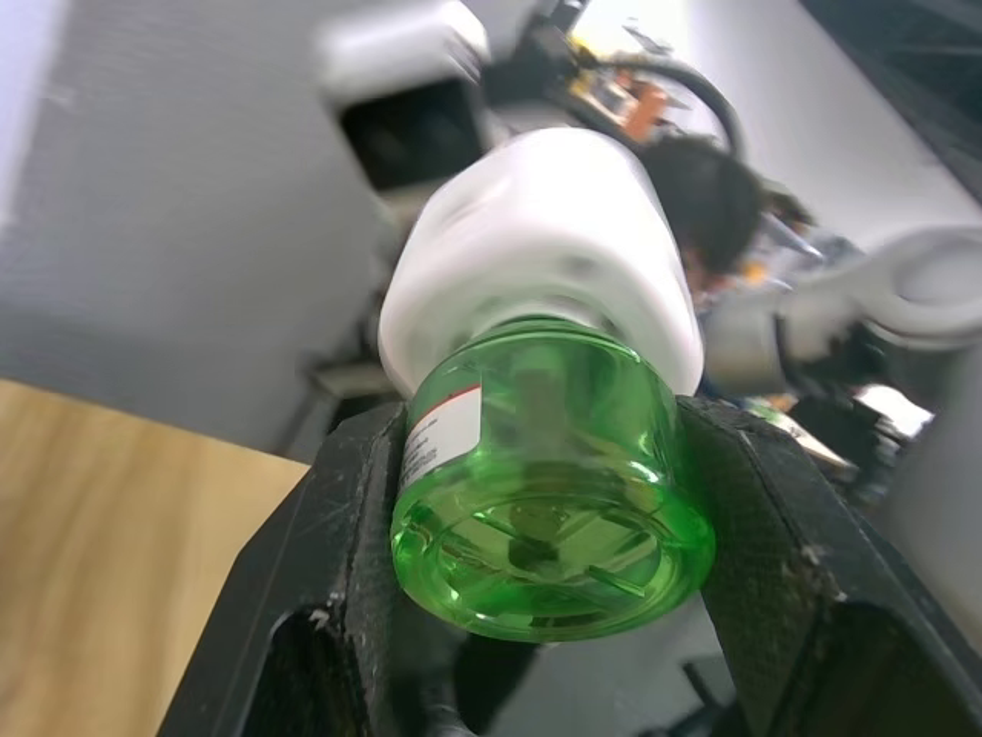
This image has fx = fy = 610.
- the green liquid bottle at <536, 459> grasp width: 4.0 cm
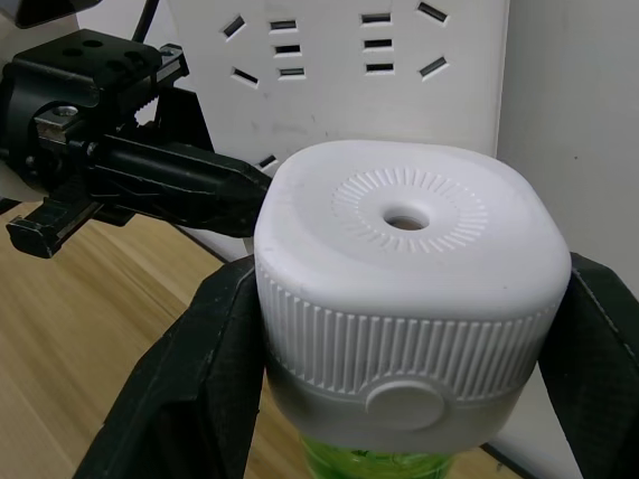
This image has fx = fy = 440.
- the mosquito repellent heater at <409, 273> grasp width: 5.1 cm
